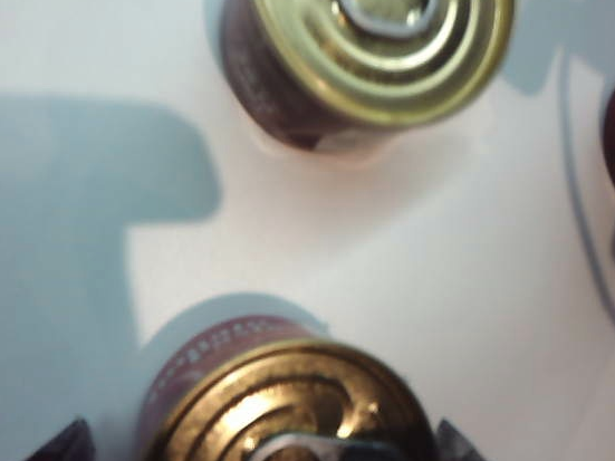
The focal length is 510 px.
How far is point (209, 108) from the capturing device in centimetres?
11.9

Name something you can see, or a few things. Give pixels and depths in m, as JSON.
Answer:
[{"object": "lid", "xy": [289, 435], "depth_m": 0.087}]

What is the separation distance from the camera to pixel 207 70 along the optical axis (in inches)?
4.66

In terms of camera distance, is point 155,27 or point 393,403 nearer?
point 393,403

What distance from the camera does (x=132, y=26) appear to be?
113 mm

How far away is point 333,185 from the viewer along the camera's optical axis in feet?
0.421

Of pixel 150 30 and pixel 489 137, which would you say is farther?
pixel 489 137

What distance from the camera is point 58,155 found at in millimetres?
109

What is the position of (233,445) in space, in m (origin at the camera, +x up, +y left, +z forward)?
(-0.036, 0.012, 0.085)

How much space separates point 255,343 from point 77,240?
47 mm

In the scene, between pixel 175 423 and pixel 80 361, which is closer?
pixel 175 423

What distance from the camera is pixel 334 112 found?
0.092 m

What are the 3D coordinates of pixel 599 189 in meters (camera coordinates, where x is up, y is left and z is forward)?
(0.013, -0.089, 0.155)

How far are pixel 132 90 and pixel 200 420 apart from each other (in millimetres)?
72

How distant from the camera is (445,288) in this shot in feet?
0.453

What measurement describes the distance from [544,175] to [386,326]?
0.216 ft

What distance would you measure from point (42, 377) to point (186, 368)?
0.104ft

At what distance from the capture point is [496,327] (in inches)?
5.63
